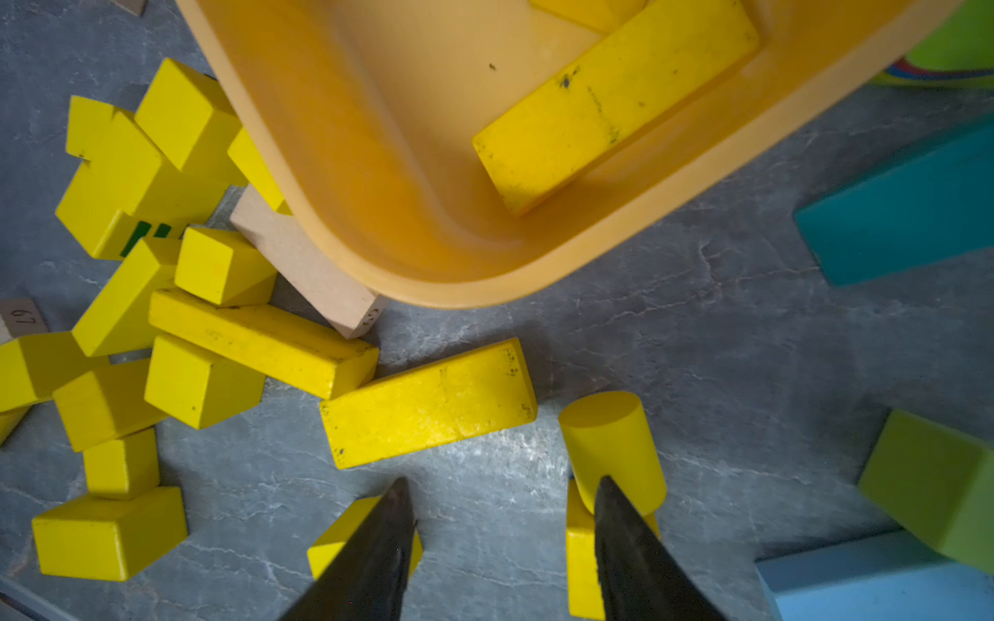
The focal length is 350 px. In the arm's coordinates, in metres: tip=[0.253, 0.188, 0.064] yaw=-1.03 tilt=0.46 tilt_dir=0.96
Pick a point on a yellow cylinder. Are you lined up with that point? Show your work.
Yellow cylinder: pixel (602, 423)
Going straight down, the gripper lands at: (526, 426)
Offset right in the picture: about 0.028 m
Offset up in the picture: about 0.014 m
Picture right, in the arm's axes = (cos(yaw), sin(yaw)) = (cos(-1.03), sin(-1.03)) = (0.515, -0.857)
Picture up, in the arm's axes = (-sin(yaw), cos(yaw)) = (0.857, 0.515)
Move = offset right * picture right + offset up * picture up = 0.028 * (0.515, -0.857) + 0.014 * (0.857, 0.515) = (0.026, -0.017) m
Goal = tip + move = (0.253, 0.188) + (0.026, -0.017) = (0.279, 0.171) m
Length of the move = sqrt(0.026^2 + (-0.017)^2) = 0.031 m
Lined up (within 0.02 m)? 0.031 >= 0.02, so no
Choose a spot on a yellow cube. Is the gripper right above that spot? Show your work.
Yellow cube: pixel (98, 537)
Going straight down, the gripper lands at: (526, 426)
Offset right in the picture: about -0.199 m
Offset up in the picture: about -0.057 m
Picture right, in the arm's axes = (cos(yaw), sin(yaw)) = (cos(-1.03), sin(-1.03)) = (0.515, -0.857)
Picture up, in the arm's axes = (-sin(yaw), cos(yaw)) = (0.857, 0.515)
Move = offset right * picture right + offset up * picture up = -0.199 * (0.515, -0.857) + (-0.057) * (0.857, 0.515) = (-0.151, 0.141) m
Goal = tip + move = (0.253, 0.188) + (-0.151, 0.141) = (0.102, 0.329) m
Length of the move = sqrt((-0.151)^2 + 0.141^2) = 0.207 m
Lined up (within 0.02 m)? 0.207 >= 0.02, so no
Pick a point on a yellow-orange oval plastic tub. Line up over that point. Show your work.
Yellow-orange oval plastic tub: pixel (364, 87)
Going straight down, the gripper lands at: (526, 426)
Offset right in the picture: about -0.068 m
Offset up in the picture: about 0.130 m
Picture right, in the arm's axes = (cos(yaw), sin(yaw)) = (cos(-1.03), sin(-1.03)) = (0.515, -0.857)
Picture up, in the arm's axes = (-sin(yaw), cos(yaw)) = (0.857, 0.515)
Move = offset right * picture right + offset up * picture up = -0.068 * (0.515, -0.857) + 0.130 * (0.857, 0.515) = (0.076, 0.125) m
Goal = tip + move = (0.253, 0.188) + (0.076, 0.125) = (0.329, 0.313) m
Length of the move = sqrt(0.076^2 + 0.125^2) = 0.146 m
Already lined up (within 0.02 m)? 0.146 >= 0.02, so no
